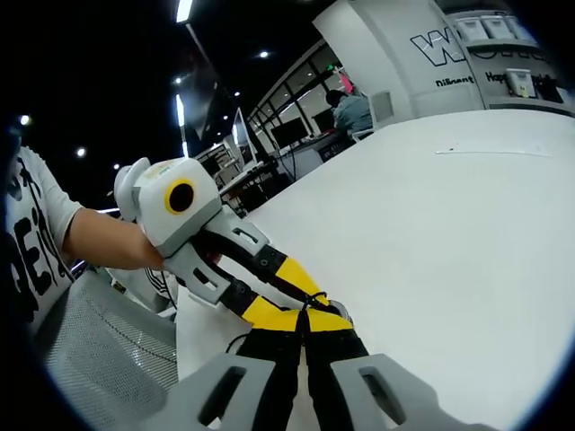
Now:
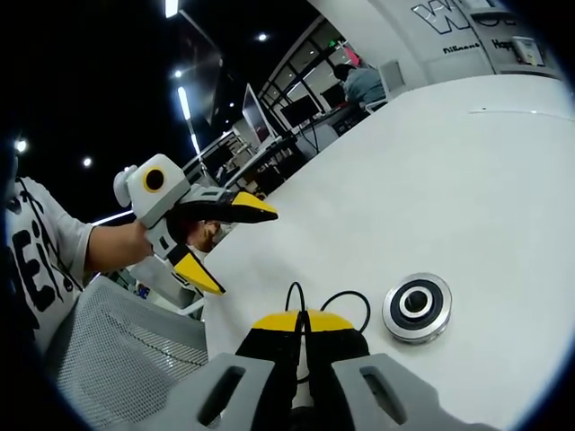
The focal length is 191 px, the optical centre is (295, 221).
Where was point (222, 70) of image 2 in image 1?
[216, 92]
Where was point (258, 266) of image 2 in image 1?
hidden
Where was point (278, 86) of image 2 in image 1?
[272, 104]
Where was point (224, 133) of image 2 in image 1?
[214, 144]
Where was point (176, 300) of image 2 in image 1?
[151, 304]
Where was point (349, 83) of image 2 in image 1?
[339, 110]
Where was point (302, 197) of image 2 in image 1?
[269, 224]
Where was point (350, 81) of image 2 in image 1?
[341, 108]
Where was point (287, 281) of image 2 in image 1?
hidden
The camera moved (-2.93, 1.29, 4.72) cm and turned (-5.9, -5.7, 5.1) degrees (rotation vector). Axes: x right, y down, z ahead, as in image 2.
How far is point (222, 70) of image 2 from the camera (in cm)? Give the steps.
Same point in image 1: (216, 92)
Lens distortion: too large to triangulate
Depth by eye ≈ 41.5 cm
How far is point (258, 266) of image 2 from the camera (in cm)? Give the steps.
Same point in image 1: hidden, so can't triangulate
Depth by eye ≈ 26.2 cm
